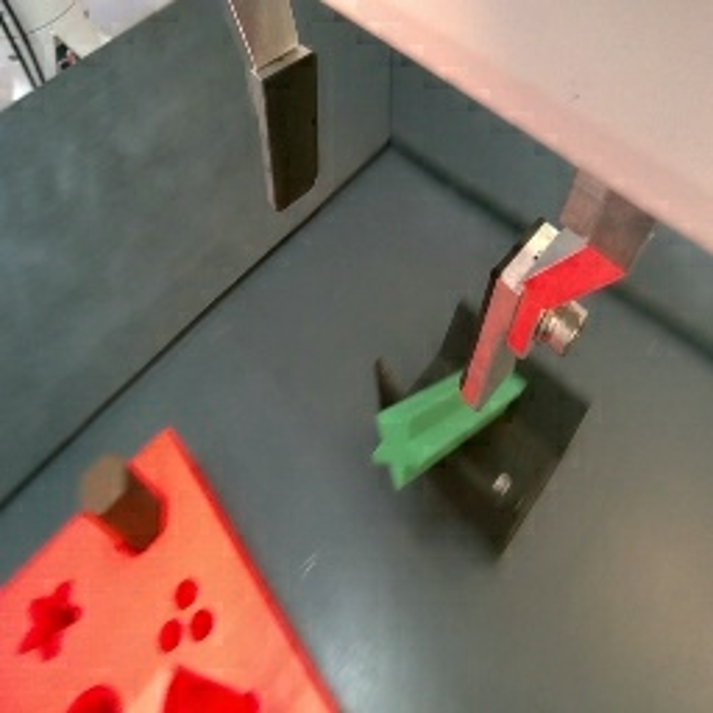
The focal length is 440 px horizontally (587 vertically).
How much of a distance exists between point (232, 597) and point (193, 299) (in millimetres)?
251

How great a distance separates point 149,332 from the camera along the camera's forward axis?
43.6cm

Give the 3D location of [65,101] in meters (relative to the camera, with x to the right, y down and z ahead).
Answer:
(-0.262, -0.180, 0.400)

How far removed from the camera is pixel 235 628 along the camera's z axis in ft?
0.90

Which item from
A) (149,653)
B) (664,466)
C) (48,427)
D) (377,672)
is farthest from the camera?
(48,427)

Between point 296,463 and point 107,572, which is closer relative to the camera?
point 107,572

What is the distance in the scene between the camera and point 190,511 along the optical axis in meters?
0.31

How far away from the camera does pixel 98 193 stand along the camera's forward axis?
41.4 centimetres

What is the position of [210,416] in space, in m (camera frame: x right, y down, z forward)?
(-0.129, 0.040, 0.407)

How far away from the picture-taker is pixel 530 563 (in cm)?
31.3

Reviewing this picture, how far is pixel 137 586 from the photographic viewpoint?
0.29 meters

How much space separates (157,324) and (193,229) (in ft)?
0.27

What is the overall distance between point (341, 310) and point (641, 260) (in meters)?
0.28

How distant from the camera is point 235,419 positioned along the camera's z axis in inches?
15.80

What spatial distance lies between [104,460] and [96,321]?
6.97 inches

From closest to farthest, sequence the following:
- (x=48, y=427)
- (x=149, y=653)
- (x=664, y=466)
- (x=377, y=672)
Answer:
(x=149, y=653) < (x=377, y=672) < (x=664, y=466) < (x=48, y=427)

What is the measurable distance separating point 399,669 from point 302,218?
1.171ft

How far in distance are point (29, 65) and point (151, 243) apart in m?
0.25

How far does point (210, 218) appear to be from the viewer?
45.6cm

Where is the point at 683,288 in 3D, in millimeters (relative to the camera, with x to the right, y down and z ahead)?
(288, -46, 371)

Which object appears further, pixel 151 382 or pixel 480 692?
pixel 151 382

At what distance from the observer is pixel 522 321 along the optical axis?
0.11 m

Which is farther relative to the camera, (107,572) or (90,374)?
(90,374)
